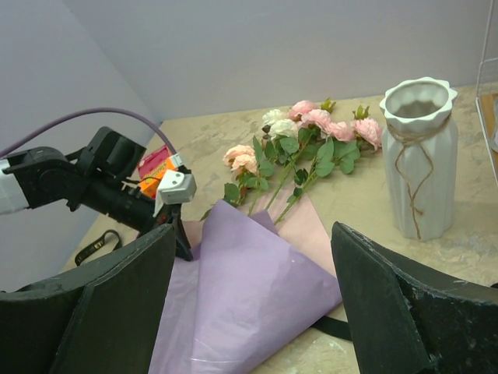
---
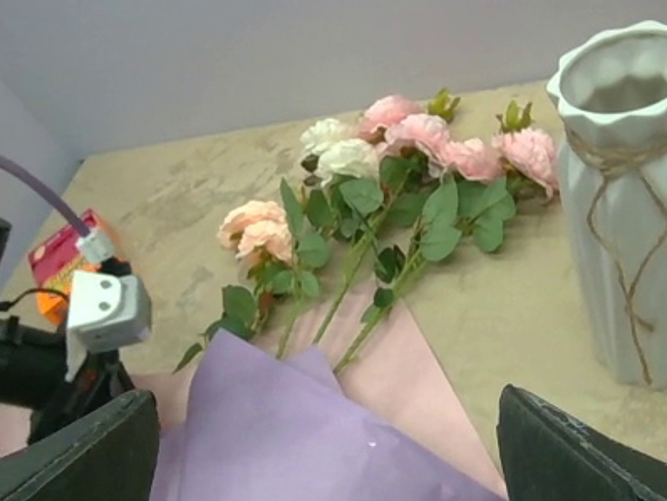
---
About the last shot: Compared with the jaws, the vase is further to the right in the image.
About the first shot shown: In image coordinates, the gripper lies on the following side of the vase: left.
